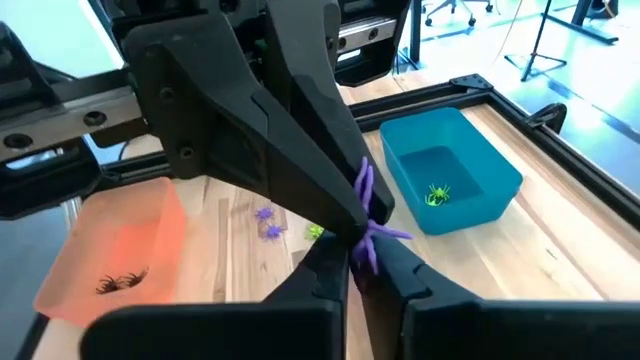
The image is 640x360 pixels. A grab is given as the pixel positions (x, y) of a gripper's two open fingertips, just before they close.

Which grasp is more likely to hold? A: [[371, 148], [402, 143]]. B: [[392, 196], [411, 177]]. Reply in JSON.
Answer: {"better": "B", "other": "off_balance"}

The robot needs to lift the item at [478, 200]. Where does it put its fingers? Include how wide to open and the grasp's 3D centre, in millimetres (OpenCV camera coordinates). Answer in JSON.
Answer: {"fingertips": [[387, 186], [413, 180]], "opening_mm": 37, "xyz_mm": [103, 5, 456]}

